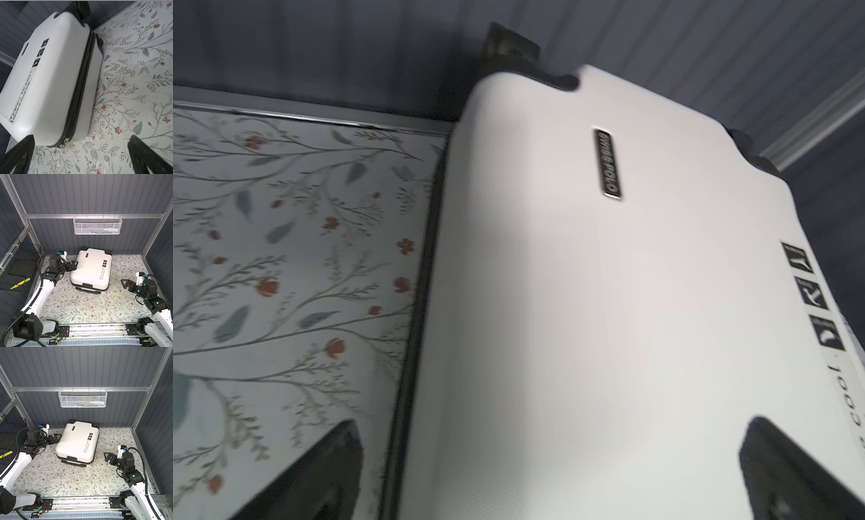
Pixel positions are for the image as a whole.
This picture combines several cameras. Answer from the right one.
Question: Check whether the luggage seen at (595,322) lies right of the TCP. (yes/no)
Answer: yes

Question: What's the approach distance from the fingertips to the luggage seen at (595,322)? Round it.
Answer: ~9 cm

